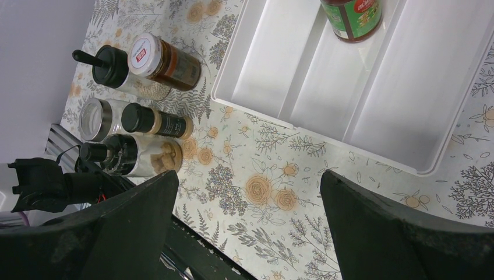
Which object lies further away from the lens, the cap at pixel (144,56) or the slim sauce bottle at pixel (354,14)?
a) the cap
b) the slim sauce bottle
Answer: a
In the real world, how wide is the black-capped spice jar at pixel (144,119)?
a) 4.9cm
b) 7.2cm
c) 3.3cm
d) 2.3cm
Answer: c
If you measured the black-capped spice jar at pixel (144,119) with a tape, what would you get along its longest side?
a) 17.9cm
b) 10.9cm
c) 6.6cm
d) 29.4cm
Answer: b
Tell me the distance between the camera and the black-capped spice jar at pixel (144,119).
a) 295.4cm
b) 69.6cm
c) 143.4cm
d) 33.8cm
Answer: d
Estimate the real-world distance between the black-capped spice jar at pixel (144,119) and the slim sauce bottle at pixel (354,14).
a) 27.6cm
b) 51.6cm
Answer: a
